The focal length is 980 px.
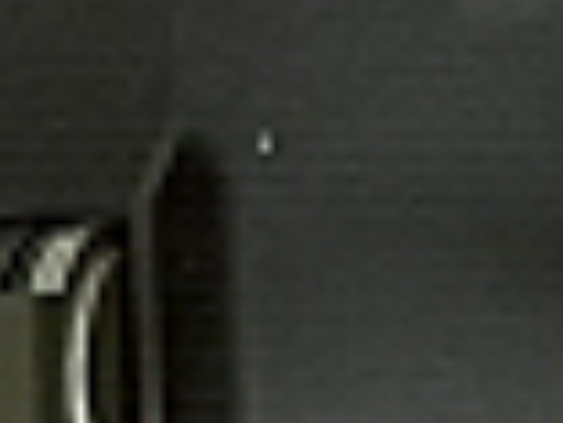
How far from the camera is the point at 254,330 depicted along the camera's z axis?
0.443 m

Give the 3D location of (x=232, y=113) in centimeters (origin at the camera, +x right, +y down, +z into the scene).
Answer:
(-2.3, -4.5, 45.7)

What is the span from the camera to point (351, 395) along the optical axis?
435 mm

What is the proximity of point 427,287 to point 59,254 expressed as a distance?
0.511ft

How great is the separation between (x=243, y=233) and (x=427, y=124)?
0.299 ft

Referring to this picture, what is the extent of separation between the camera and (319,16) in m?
0.457

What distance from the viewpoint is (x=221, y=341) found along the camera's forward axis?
44.4 centimetres

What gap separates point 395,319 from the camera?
0.438m

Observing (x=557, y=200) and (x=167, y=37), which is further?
(x=167, y=37)

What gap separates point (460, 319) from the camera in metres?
0.435

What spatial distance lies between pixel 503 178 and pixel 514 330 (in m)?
0.063

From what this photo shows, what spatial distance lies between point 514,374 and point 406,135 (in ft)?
0.353

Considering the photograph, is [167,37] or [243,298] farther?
[167,37]

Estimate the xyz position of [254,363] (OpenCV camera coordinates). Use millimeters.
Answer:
(-13, 67, 441)

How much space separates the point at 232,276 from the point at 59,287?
0.287 ft

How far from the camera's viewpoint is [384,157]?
44.7cm

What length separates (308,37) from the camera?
456 millimetres

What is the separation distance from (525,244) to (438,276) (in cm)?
3.6

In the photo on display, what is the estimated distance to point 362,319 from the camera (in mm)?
439

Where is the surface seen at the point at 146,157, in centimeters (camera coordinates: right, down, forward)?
(-6.8, -2.7, 49.2)

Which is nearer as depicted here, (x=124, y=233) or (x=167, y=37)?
(x=124, y=233)
